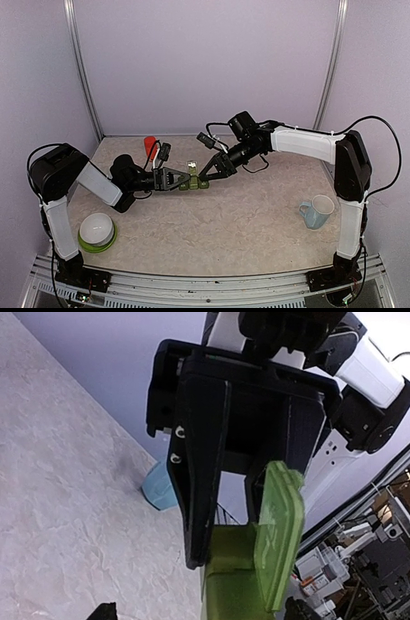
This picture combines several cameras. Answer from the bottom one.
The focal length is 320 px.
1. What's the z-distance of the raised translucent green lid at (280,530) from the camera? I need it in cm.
It's roughly 8.4 cm from the lens.
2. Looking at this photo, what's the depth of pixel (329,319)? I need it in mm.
The depth is 102 mm.
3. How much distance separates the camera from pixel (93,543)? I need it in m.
That's 0.340 m.
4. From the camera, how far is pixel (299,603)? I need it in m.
0.087 m, roughly.
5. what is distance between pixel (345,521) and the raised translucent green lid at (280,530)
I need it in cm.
I'd say 85.5 cm.
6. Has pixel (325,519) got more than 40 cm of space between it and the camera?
yes
